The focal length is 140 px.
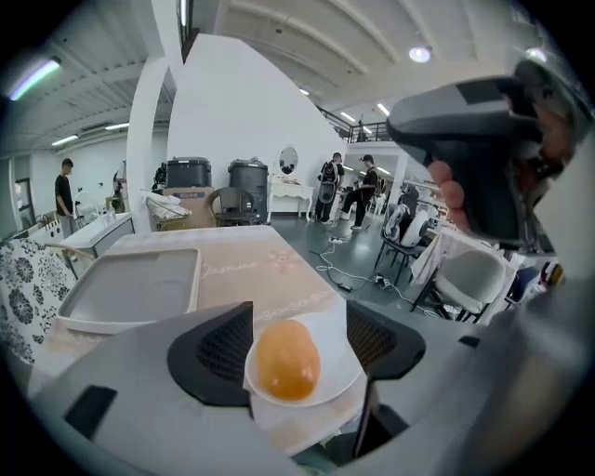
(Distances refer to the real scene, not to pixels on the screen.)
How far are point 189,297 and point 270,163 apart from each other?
2.67 m

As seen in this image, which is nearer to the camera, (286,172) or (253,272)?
(253,272)

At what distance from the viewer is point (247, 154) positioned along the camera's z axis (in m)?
2.11

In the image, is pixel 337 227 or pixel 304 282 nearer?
pixel 304 282

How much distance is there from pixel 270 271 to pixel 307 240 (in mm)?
1749

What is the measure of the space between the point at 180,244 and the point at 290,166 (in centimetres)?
274.4

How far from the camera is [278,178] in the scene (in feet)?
8.34

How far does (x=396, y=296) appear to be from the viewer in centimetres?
112.6

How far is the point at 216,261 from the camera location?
0.30 meters

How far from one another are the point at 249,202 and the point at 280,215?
136.2cm

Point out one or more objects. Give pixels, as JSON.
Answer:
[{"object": "bun", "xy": [286, 360]}, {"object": "plate", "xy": [341, 376]}]

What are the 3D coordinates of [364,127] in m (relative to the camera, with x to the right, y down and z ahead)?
(2.592, -4.347, 4.462)

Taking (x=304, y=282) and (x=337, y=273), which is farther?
(x=337, y=273)

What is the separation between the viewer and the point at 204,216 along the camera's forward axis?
1434mm

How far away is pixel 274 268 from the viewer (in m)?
0.33

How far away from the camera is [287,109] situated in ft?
6.92

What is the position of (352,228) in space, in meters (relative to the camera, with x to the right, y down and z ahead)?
(1.158, -0.184, 2.951)

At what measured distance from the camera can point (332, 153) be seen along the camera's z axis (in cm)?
315.5
